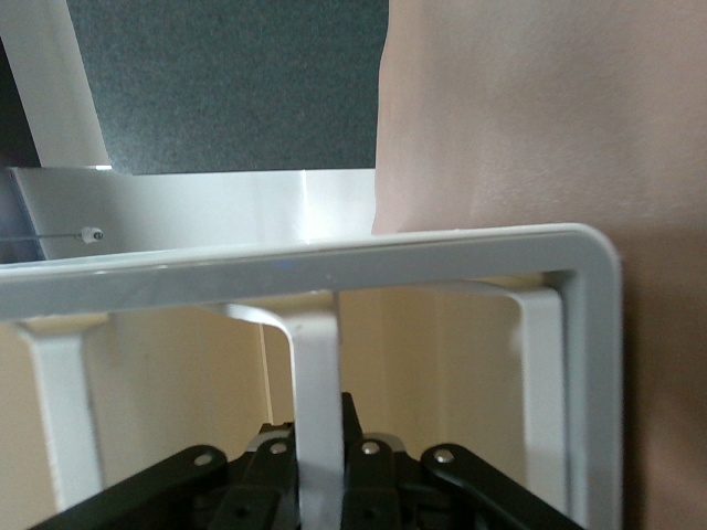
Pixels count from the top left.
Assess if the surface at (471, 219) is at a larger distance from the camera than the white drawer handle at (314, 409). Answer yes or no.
yes
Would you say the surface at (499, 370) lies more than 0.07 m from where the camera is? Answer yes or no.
yes
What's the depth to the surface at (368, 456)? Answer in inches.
4.6
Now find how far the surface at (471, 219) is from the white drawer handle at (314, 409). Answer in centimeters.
16.9
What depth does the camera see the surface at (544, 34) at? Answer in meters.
0.164
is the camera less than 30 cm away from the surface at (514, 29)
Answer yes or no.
yes
